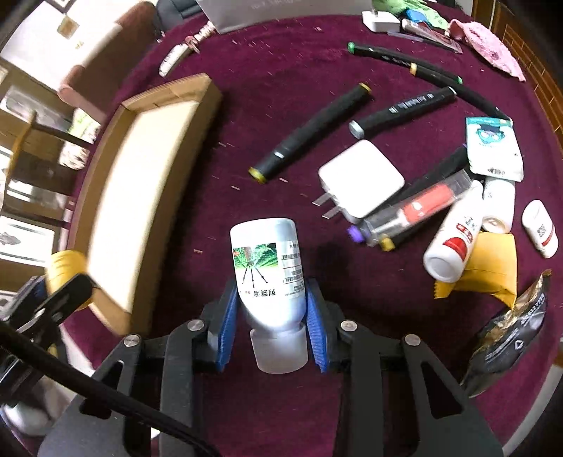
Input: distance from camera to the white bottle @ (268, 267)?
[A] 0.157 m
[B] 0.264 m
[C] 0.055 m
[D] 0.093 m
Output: D
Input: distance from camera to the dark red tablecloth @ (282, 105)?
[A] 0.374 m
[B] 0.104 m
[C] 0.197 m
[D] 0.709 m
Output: C
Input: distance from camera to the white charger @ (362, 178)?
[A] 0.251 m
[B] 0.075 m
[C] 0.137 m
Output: C
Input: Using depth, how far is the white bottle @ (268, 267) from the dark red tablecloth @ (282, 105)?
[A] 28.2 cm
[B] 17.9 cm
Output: B
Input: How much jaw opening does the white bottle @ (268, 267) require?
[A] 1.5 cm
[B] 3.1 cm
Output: B
